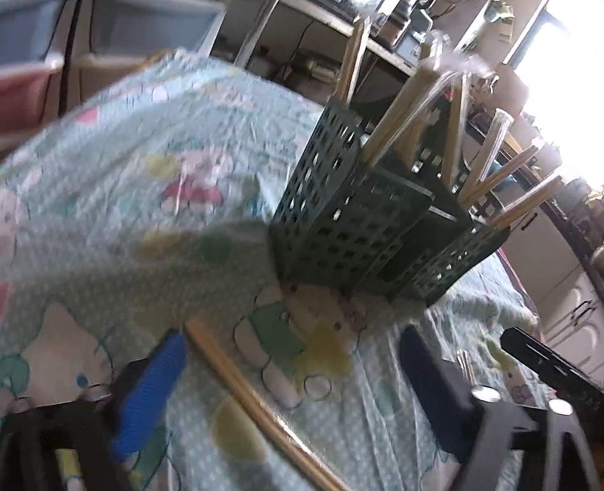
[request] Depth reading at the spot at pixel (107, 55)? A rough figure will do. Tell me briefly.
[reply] It's 0.44 m away.
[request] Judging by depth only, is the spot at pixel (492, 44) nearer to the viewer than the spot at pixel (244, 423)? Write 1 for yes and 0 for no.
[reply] 0
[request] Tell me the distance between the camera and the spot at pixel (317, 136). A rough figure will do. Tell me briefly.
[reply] The camera is 0.20 m from the spot at pixel (317, 136).
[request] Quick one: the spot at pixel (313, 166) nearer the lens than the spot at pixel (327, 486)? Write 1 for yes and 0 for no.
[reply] 0
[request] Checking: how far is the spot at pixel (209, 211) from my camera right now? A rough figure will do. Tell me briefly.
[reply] Depth: 0.22 m.
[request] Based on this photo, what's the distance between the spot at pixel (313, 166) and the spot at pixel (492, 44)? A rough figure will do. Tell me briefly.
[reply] Estimated: 2.24 m.
